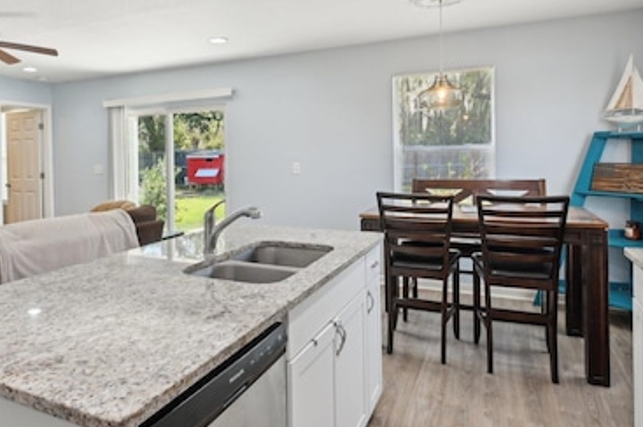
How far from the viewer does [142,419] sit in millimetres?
819

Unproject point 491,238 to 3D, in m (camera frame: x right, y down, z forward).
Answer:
(0.94, 0.12, 3.09)

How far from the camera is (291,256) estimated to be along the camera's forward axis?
2.28 meters

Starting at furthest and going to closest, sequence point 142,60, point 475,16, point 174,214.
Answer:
point 174,214 > point 142,60 > point 475,16

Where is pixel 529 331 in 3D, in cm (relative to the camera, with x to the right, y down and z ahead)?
(141, 80, 391)

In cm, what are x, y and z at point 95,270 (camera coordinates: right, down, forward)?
(-85, 22, 174)

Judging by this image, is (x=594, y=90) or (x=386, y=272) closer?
(x=386, y=272)

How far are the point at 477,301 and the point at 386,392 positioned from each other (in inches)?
38.1

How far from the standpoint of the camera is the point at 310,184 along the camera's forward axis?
5.21 metres

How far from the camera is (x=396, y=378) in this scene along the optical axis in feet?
9.93

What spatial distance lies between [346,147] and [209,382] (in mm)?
4134

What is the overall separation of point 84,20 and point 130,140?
2.87 meters

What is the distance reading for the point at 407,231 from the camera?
10.6 feet

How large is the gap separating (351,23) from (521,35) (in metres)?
1.50

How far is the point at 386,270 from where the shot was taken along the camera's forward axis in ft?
11.0

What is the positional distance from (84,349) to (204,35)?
361 cm

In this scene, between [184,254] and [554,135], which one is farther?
[554,135]

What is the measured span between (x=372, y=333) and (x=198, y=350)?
148 centimetres

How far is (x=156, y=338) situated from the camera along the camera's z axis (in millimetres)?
1122

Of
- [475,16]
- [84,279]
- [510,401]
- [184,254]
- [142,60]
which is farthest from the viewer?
[142,60]

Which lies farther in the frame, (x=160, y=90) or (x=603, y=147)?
(x=160, y=90)

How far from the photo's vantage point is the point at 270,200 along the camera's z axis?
5412mm

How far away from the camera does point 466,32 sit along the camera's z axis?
4559 millimetres
